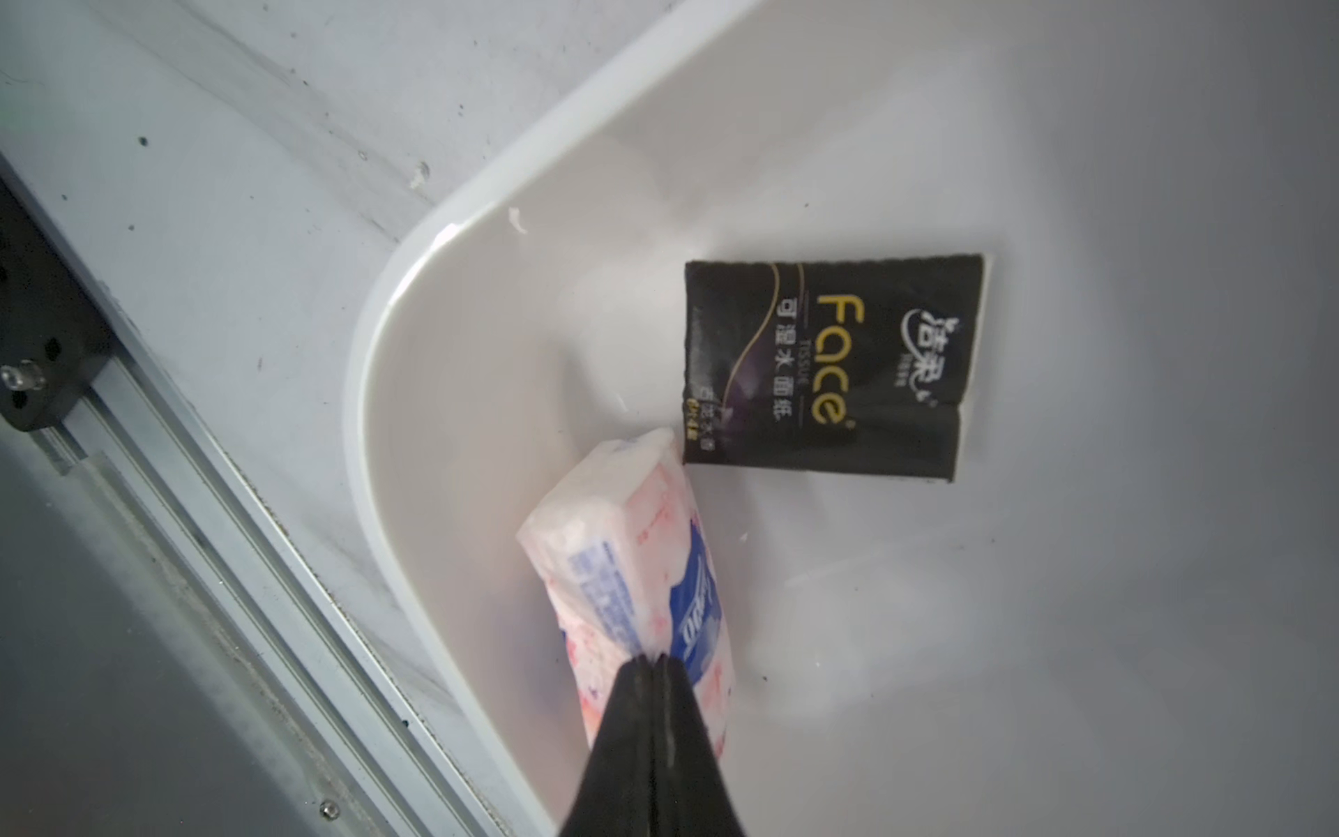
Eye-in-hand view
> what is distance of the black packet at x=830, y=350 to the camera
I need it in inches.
Approximately 4.0 inches.
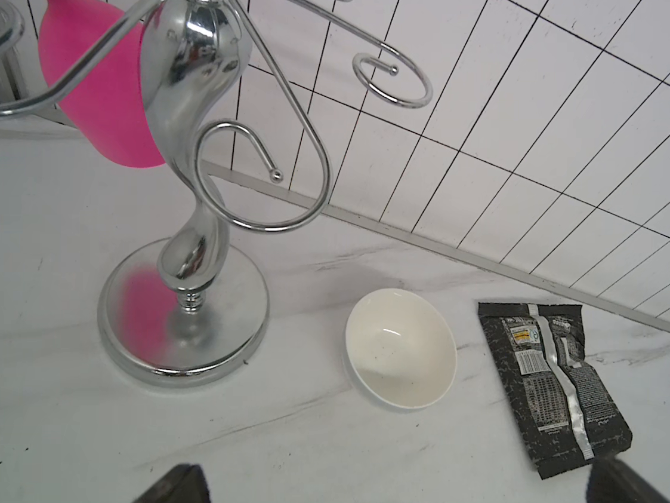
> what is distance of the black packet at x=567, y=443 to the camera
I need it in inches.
Approximately 18.2 inches.
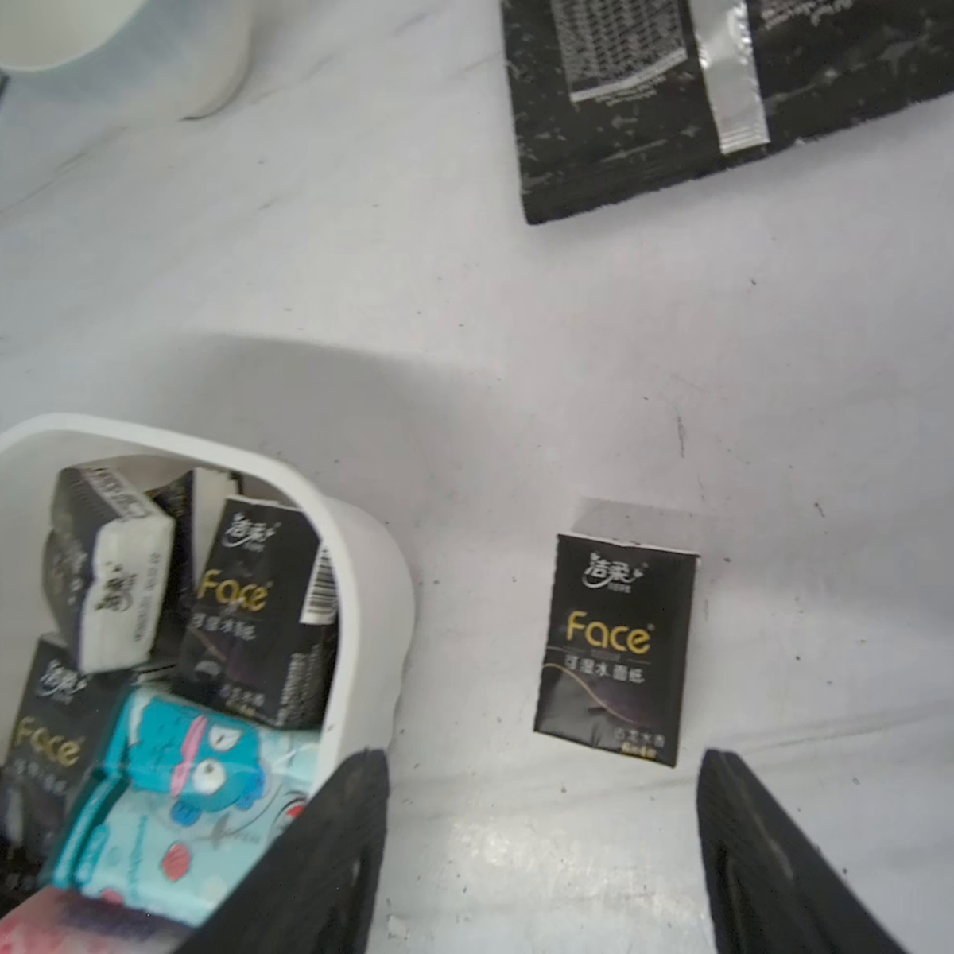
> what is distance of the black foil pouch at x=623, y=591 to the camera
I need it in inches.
Approximately 6.7 inches.
